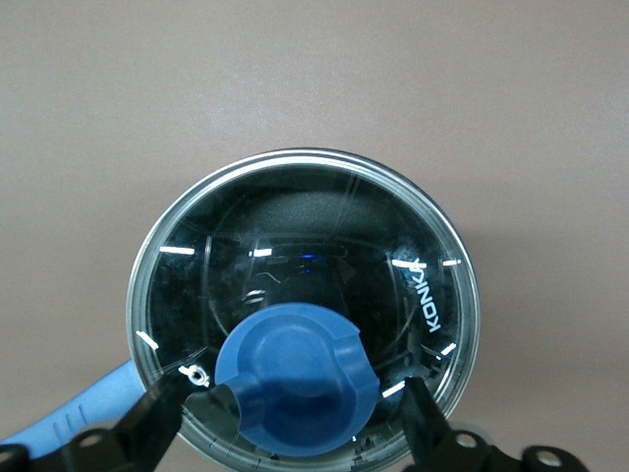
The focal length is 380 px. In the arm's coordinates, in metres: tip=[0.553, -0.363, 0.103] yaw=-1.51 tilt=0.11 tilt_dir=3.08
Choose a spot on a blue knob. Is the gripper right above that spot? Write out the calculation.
Blue knob: at (292, 379)
Spot straight below the gripper: (293, 384)
Gap right in the image ≈ 0.001 m
Gap up in the image ≈ 0.014 m
Image right, in the arm's axes = (cos(yaw), sin(yaw)) = (cos(-1.51), sin(-1.51)) = (0.061, -0.998)
Image up, in the arm's axes = (-sin(yaw), cos(yaw)) = (0.998, 0.061)
Move = gap right × image right + gap up × image up = 0.001 × (0.061, -0.998) + 0.014 × (0.998, 0.061) = (0.014, 0.000) m
Goal = tip + move = (0.553, -0.363) + (0.014, 0.000) = (0.567, -0.363) m
Length of the move = √(0.014² + 0.000²) = 0.014 m
Lined up (within 0.02 m)? 0.014 < 0.02, so yes
